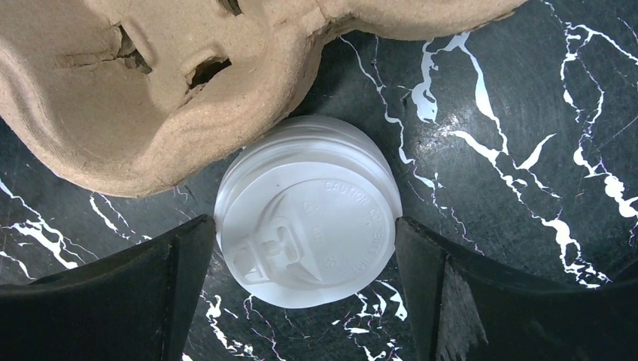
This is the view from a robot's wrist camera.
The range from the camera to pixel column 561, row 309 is 5 cm.
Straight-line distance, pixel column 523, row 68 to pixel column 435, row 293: 12 cm.
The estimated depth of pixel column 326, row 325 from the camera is 23 cm.
